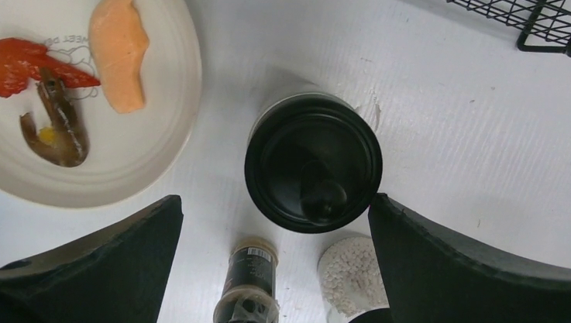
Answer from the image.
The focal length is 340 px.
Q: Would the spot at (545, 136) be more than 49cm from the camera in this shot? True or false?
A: false
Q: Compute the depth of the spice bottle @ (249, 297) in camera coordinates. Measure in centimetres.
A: 19.9cm, roughly.
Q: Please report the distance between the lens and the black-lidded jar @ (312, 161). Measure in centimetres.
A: 14.0cm or so.
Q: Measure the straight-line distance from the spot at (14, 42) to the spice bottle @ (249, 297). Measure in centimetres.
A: Just about 22.8cm.
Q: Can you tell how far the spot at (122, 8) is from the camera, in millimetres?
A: 215mm or so.
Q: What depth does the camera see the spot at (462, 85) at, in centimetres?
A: The spot at (462, 85) sits about 24.6cm away.
